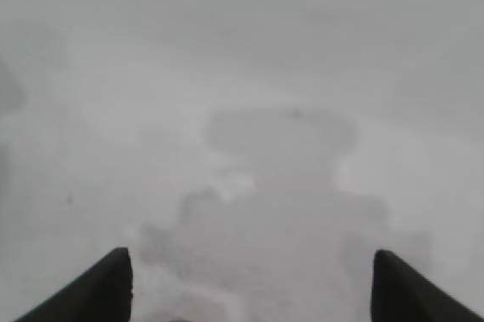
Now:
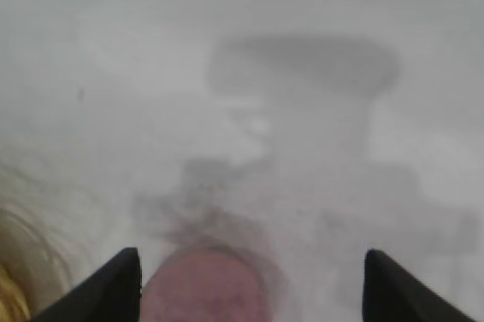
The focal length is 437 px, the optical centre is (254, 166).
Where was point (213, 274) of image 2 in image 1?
out of view
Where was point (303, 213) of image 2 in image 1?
[257, 293]
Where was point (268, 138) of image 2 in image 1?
[226, 231]
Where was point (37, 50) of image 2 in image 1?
[35, 166]
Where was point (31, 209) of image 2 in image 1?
[24, 300]
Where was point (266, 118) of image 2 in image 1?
[224, 214]
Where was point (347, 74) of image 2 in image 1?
[286, 178]
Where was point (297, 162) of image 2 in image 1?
[250, 250]
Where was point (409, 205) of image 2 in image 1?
[342, 283]
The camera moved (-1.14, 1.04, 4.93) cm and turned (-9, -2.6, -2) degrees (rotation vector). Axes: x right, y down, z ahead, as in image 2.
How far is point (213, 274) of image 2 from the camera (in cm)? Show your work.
Match in image 1: out of view, so can't triangulate
Depth ≈ 18.5 cm
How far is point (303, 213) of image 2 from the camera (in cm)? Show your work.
Match in image 1: (257, 293)
Lens distortion: small
Without the rotation = (257, 293) rotated by (9, 2.6, 2) degrees = (273, 222)
Disparity in x = 273 - 303 = -30 px
Pixels from centre = 273 - 254 = 19 px
Depth = (focal length * move right - pixels from centre * move ahead) / disparity = (437 * (-1.14) - 19 * 4.93) / (-30) = (-498.18 - 93.67) / (-30) = -591.85 / (-30) = 19.7 cm
